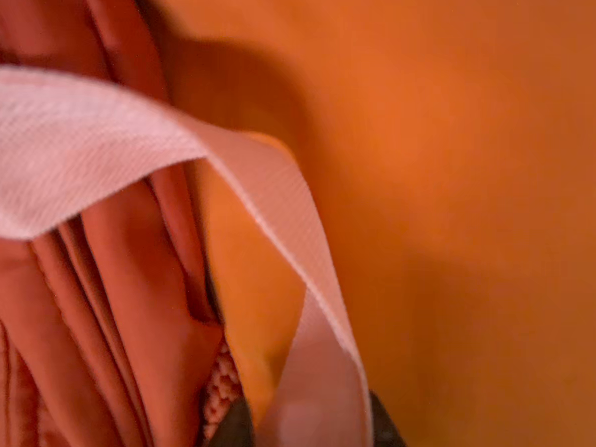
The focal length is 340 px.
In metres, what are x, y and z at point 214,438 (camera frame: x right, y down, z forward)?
(-0.019, 0.045, 0.076)

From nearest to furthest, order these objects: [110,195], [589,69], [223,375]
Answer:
[589,69] → [110,195] → [223,375]

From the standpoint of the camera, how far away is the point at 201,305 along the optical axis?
0.11 metres

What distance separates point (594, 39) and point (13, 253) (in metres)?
0.16

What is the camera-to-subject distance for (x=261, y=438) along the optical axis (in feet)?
0.26

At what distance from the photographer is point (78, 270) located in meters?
0.10

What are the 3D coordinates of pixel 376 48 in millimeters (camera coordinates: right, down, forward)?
(20, -41, 83)

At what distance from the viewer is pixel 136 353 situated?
10.1 centimetres

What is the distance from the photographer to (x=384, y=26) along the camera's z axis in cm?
8.1

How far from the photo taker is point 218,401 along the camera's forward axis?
0.12 metres

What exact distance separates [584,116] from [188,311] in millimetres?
117

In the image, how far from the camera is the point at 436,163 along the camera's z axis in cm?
8.5

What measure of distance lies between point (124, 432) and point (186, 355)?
0.03 m

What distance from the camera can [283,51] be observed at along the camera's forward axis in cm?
8.9

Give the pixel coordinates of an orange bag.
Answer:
(500, 185)

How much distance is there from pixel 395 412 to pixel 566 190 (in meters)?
0.07

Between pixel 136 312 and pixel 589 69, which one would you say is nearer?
pixel 589 69

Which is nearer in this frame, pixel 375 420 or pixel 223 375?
pixel 375 420
